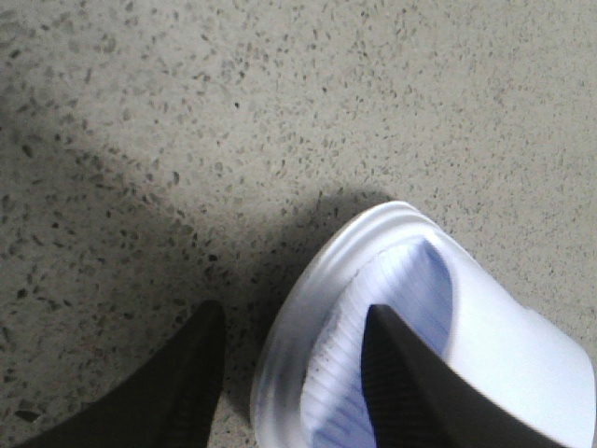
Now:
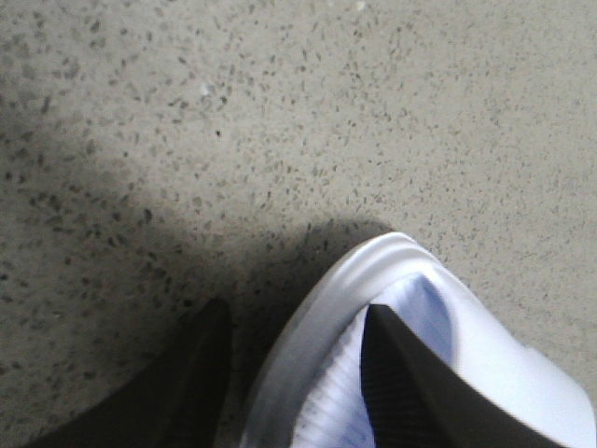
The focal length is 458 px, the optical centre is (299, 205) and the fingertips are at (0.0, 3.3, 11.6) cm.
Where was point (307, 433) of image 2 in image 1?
[315, 392]
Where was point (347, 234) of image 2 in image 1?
[356, 203]
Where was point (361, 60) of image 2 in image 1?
[368, 39]
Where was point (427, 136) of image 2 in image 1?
[432, 113]
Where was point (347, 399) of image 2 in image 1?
[350, 362]
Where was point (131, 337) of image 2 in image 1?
[163, 284]
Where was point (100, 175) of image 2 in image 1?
[134, 139]
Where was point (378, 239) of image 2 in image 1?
[382, 205]
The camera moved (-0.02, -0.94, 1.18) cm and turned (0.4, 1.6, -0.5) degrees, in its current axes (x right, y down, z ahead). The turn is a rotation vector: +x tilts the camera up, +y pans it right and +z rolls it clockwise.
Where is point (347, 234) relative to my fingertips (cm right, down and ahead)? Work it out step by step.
In image 1: (356, 203)
Lens distortion: small
Corrected for the turn = (356, 203) rotated by (-0.4, -1.6, 0.5) degrees = (343, 207)
Shift in y = 207 - 234 = -27 px
Pixels from centre = 207 - 205 = 2 px
Depth = (focal length * move down - pixels from centre * move ahead) / shift = (458 * (-0.94) - 2 * 1.18) / (-27) = (-430.52 - 2.36) / (-27) = -432.88 / (-27) = 16.0 cm
Right of the camera = (x - centre x) * depth / focal length = (347 - 299) * 16.0 / 458 = 1.7 cm
Down from the camera = (y - centre y) * depth / focal length = (234 - 205) * 16.0 / 458 = 1.0 cm
From the fingertips = (right, down, depth) - fingertips = (1.7, 1.0, 16.0) - (0.0, 3.3, 11.6) = (1.7, -2.3, 4.4) cm
Would closing now pinch that exact spot? no
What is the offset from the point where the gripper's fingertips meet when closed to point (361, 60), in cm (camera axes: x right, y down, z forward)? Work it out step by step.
In image 1: (368, 39)
Lens distortion: small
Corrected for the turn = (368, 39) rotated by (-0.4, -1.6, 0.5) degrees = (356, 44)
Shift in y = 44 - 60 = -16 px
Pixels from centre = 44 - 205 = -161 px
Depth = (focal length * move down - pixels from centre * move ahead) / shift = (458 * (-0.94) - (-161) * 1.18) / (-16) = (-430.52 - (-189.98)) / (-16) = -240.54 / (-16) = 15.0 cm
Right of the camera = (x - centre x) * depth / focal length = (361 - 299) * 15.0 / 458 = 2.0 cm
Down from the camera = (y - centre y) * depth / focal length = (60 - 205) * 15.0 / 458 = -4.7 cm
From the fingertips = (right, down, depth) - fingertips = (2.0, -4.7, 15.0) - (0.0, 3.3, 11.6) = (2.0, -8.0, 3.4) cm
Would closing now pinch that exact spot? no
